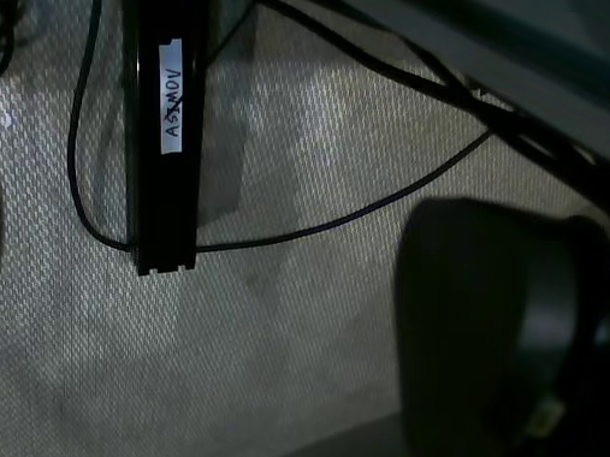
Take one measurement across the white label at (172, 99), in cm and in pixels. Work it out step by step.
True size ≈ 10.6 cm
Edges: (171, 40), (173, 153)
Size in the image = sqrt((173 - 171)^2 + (153 - 40)^2) = 113 px
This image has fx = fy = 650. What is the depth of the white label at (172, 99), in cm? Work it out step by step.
Distance from the camera = focal length * true size / size in the image = 650 * 10.6 / 113 = 61.0 cm
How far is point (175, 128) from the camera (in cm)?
63.8
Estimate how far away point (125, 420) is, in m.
0.98
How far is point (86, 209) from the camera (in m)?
0.73
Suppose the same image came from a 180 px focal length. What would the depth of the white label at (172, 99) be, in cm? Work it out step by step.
Distance from the camera = focal length * true size / size in the image = 180 * 10.6 / 113 = 16.9 cm
